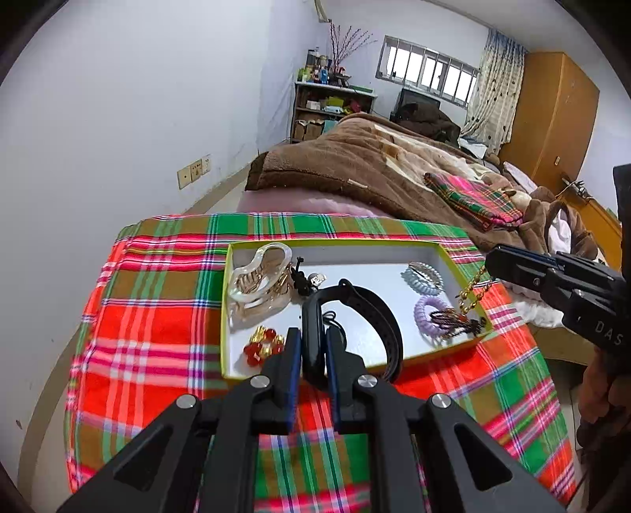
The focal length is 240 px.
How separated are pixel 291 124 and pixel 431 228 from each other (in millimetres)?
2080

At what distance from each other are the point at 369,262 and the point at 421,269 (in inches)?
2.78

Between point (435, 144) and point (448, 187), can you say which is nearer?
point (448, 187)

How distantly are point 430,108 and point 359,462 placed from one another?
8.298ft

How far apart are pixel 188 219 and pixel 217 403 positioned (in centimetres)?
31.5

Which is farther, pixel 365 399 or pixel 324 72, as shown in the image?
pixel 324 72

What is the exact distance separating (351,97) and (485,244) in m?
2.04

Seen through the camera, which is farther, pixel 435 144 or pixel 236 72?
pixel 435 144

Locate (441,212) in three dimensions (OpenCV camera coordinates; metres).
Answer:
(0.350, -0.159, 0.572)

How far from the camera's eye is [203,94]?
0.81 metres

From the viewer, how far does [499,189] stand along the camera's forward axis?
0.81 m

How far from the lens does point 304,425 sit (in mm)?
162

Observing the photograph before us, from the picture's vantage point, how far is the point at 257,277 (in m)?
0.22

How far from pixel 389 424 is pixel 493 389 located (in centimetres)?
24.1

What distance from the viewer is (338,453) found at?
0.485 ft

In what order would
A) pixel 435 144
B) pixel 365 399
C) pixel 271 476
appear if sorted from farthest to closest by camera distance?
pixel 435 144, pixel 271 476, pixel 365 399

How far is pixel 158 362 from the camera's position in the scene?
174 mm

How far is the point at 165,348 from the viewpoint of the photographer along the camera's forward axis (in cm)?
18.6

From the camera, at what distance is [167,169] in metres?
0.82

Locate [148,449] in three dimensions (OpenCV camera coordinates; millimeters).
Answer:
(-46, 50, 42)

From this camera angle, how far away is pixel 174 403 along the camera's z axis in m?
0.06

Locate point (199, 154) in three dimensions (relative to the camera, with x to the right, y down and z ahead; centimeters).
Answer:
(-54.1, -56.8, 98.7)

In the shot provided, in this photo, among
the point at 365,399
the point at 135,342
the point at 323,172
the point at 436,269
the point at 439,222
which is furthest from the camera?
the point at 439,222
